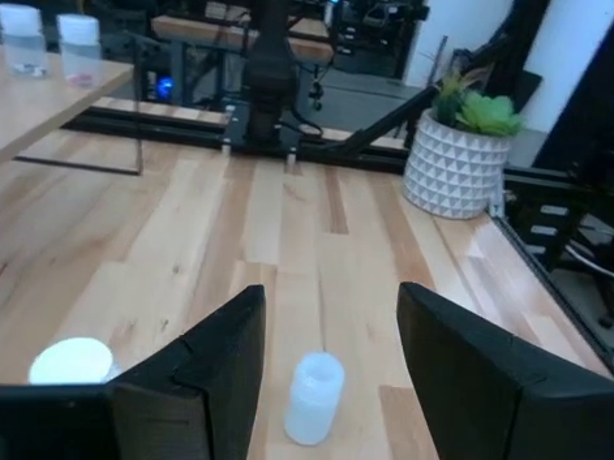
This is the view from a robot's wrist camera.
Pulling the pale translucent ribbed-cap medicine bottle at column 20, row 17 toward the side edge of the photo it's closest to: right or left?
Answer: left
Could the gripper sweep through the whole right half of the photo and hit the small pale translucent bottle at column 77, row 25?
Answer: no
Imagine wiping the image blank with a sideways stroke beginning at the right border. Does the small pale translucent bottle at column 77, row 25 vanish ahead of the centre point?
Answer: no
